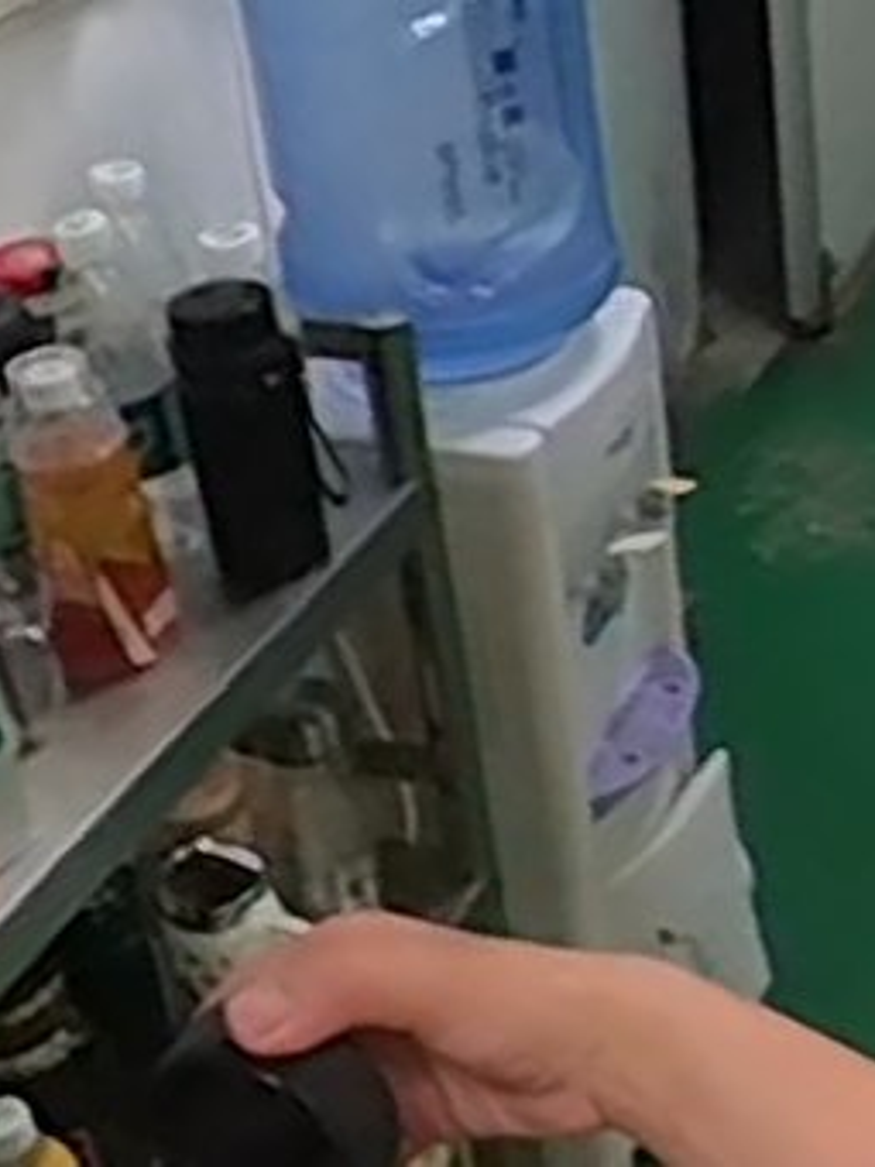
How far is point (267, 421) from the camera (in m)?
1.301
